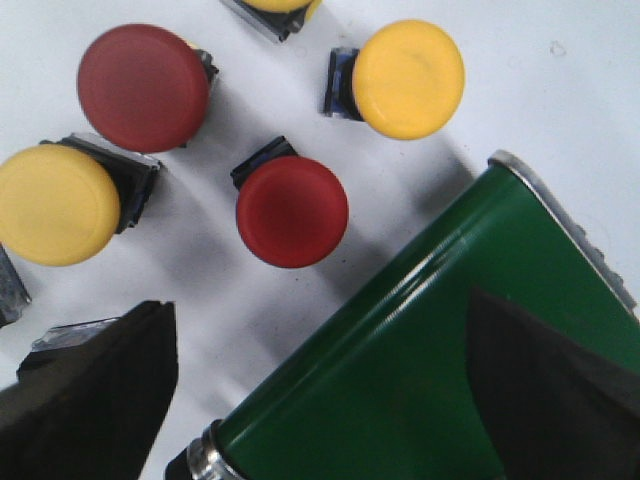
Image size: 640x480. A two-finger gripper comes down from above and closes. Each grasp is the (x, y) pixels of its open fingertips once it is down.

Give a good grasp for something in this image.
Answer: [[139, 176], [180, 8]]

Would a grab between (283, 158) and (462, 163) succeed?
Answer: No

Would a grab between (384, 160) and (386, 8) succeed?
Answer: Yes

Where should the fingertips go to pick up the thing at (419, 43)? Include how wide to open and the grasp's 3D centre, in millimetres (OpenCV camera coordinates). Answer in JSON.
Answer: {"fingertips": [[369, 5], [401, 163]], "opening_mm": 61, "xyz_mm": [25, -51, 191]}

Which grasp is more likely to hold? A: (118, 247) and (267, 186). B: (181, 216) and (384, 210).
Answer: B

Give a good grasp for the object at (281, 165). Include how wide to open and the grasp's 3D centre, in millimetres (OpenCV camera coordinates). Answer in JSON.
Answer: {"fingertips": [[216, 237], [354, 164]], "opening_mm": 61, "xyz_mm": [-14, -7, 194]}

